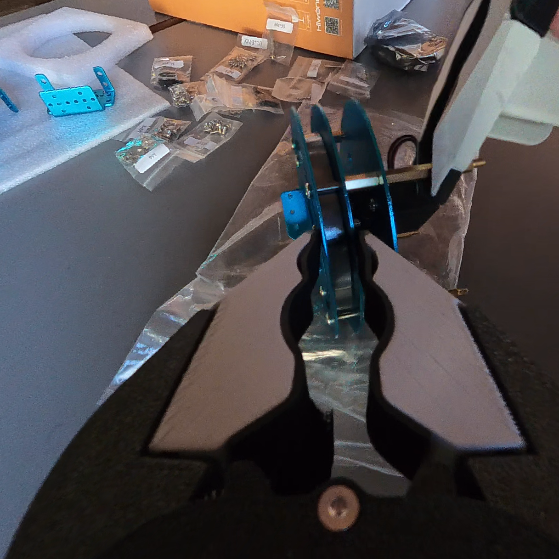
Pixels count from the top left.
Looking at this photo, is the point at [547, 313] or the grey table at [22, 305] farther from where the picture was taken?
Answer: grey table at [22, 305]
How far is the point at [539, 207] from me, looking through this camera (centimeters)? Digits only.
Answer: 25.4
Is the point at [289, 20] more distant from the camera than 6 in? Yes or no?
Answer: Yes.
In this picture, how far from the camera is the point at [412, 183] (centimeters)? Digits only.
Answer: 14.8
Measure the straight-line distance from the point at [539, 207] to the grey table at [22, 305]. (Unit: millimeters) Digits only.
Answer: 371
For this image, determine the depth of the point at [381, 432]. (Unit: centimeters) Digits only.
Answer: 7.4
